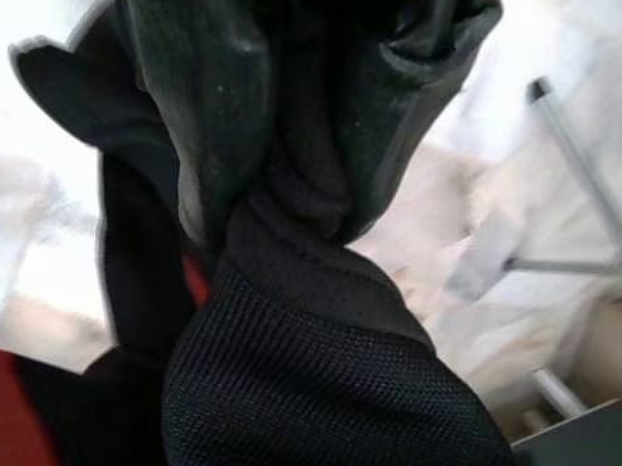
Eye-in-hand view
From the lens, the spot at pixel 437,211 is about 1054 mm away.
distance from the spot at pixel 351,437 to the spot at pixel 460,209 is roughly 1054 mm
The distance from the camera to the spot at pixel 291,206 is 69 mm.
